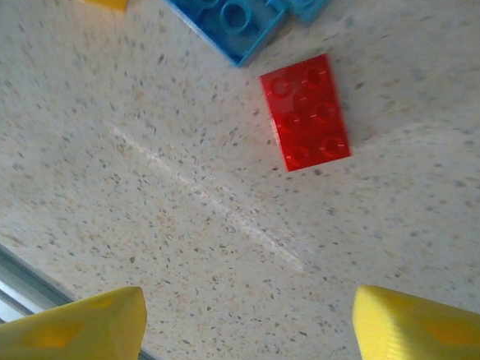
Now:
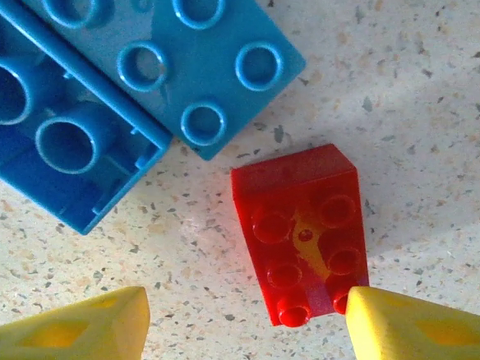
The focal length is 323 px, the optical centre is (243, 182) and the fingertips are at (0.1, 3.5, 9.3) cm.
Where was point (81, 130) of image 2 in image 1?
[241, 8]
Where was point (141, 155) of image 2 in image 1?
[268, 22]
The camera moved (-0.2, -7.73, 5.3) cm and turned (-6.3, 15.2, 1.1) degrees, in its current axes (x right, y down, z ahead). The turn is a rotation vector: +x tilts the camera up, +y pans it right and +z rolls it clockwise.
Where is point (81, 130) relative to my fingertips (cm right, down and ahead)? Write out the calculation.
In image 1: (241, 8)
Lens distortion: small
Corrected for the turn = (241, 8) rotated by (6.3, -15.2, -1.1) degrees = (145, -49)
Shift in y = -49 - 130 = -179 px
Pixels from centre = -49 - 182 = -231 px
Depth = (focal length · move down - pixels from centre · move ahead) / shift = (323 · (-7.73) - (-231) · 5.3) / (-179) = (-2496.79 - (-1224.3)) / (-179) = -1272.49 / (-179) = 7.1 cm
Right of the camera = (x - centre x) · depth / focal length = (81 - 243) · 7.1 / 323 = -3.6 cm
Down from the camera = (y - centre y) · depth / focal length = (130 - 182) · 7.1 / 323 = -1.1 cm
From the fingertips = (right, down, depth) - fingertips = (-3.6, -1.1, 7.1) - (0.1, 3.5, 9.3) = (-3.7, -4.6, -2.2) cm
Would the fingertips close on that exact spot? no
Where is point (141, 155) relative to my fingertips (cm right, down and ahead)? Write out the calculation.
In image 1: (268, 22)
Lens distortion: small
Corrected for the turn = (268, 22) rotated by (6.3, -15.2, -1.1) degrees = (177, -28)
Shift in y = -28 - 155 = -183 px
Pixels from centre = -28 - 182 = -210 px
Depth = (focal length · move down - pixels from centre · move ahead) / shift = (323 · (-7.73) - (-210) · 5.3) / (-183) = (-2496.79 - (-1113)) / (-183) = -1383.79 / (-183) = 7.6 cm
Right of the camera = (x - centre x) · depth / focal length = (141 - 243) · 7.6 / 323 = -2.4 cm
Down from the camera = (y - centre y) · depth / focal length = (155 - 182) · 7.6 / 323 = -0.6 cm
From the fingertips = (right, down, depth) - fingertips = (-2.4, -0.6, 7.6) - (0.1, 3.5, 9.3) = (-2.5, -4.1, -1.7) cm
Would the fingertips close on that exact spot? no
